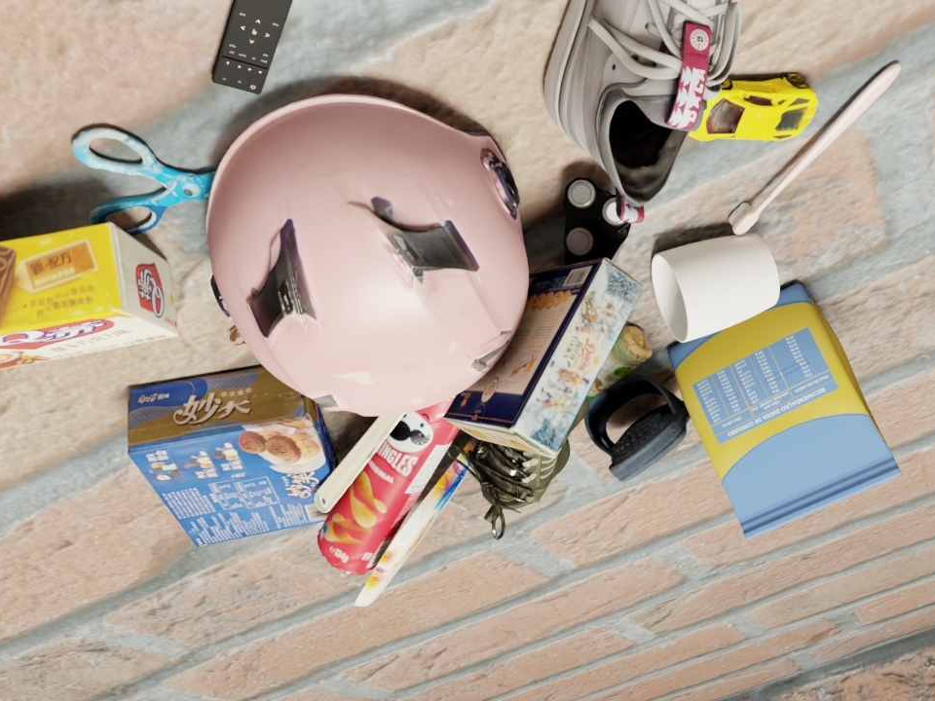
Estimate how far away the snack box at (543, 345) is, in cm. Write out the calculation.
Edges: (604, 258), (495, 444)
Real size across the view ≈ 16.6 cm
Size in the image = √((604 − 495)² + (444 − 258)²) = 216 px
Focal length ≈ 890 px
Distance from the camera = focal length × real size / size in the image = 890 × 16.6 / 216 = 68.4 cm
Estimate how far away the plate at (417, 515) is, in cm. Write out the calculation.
Edges: (473, 442), (359, 607)
Real size across the view ≈ 21.5 cm
Size in the image = √((473 − 359)² + (607 − 442)²) = 201 px
Distance from the camera = focal length × real size / size in the image = 890 × 21.5 / 201 = 95.2 cm
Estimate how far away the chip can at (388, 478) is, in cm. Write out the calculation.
Edges: (445, 403), (332, 566)
Real size across the view ≈ 18.9 cm
Size in the image = √((445 − 332)² + (566 − 403)²) = 198 px
Distance from the camera = focal length × real size / size in the image = 890 × 18.9 / 198 = 85.0 cm
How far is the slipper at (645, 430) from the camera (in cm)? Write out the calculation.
Edges: (598, 447), (675, 395)
Real size across the view ≈ 9.3 cm
Size in the image = √((675 − 598)² + (447 − 395)²) = 93 px
Distance from the camera = focal length × real size / size in the image = 890 × 9.3 / 93 = 89.0 cm
